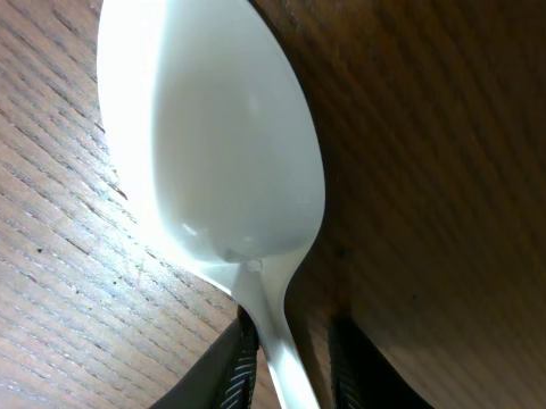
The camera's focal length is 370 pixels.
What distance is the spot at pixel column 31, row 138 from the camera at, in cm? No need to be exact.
7 centimetres
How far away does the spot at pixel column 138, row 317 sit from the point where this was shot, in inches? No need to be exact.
4 inches
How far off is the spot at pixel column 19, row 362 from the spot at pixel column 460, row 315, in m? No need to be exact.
0.12 metres
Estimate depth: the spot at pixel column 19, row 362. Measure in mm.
107 millimetres
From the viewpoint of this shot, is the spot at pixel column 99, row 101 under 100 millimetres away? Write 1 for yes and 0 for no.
1
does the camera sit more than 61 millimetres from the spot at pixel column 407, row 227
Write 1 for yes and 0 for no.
1
